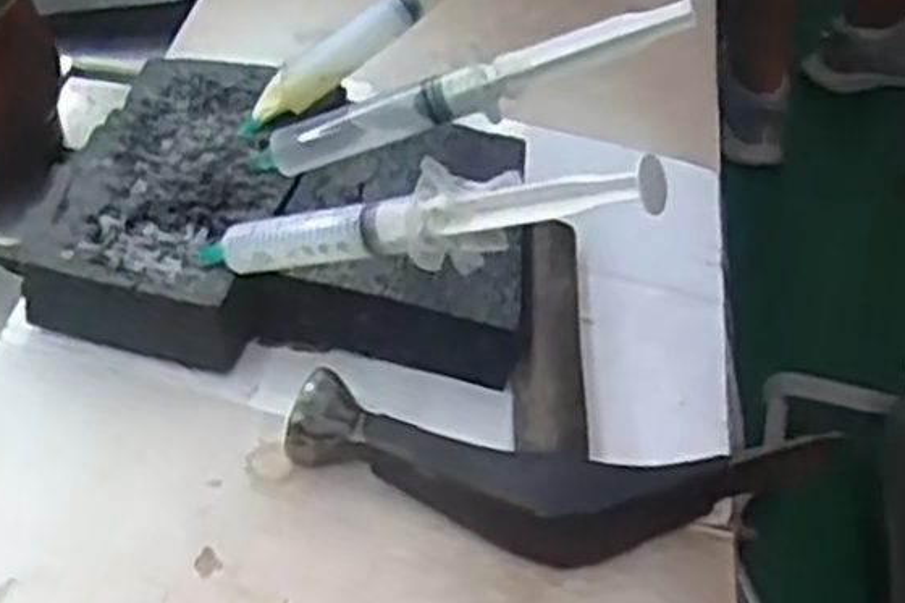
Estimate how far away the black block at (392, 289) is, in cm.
41.9
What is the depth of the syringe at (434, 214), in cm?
33.9
